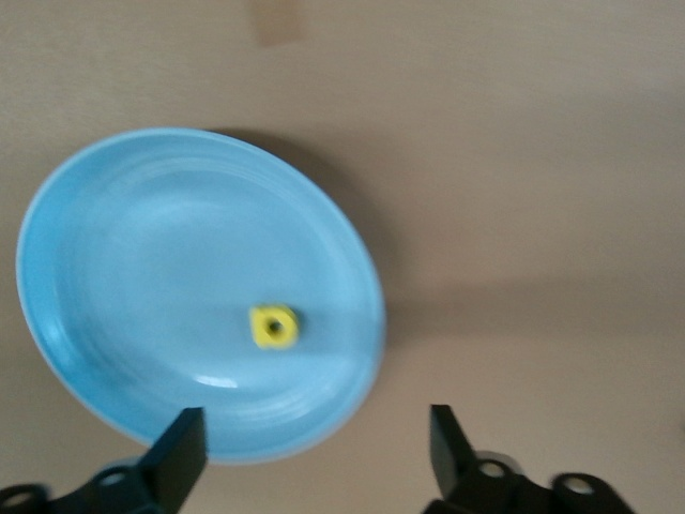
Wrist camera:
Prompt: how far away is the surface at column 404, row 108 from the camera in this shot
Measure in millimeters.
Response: 200

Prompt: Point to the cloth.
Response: cloth not found

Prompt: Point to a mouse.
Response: no mouse in view

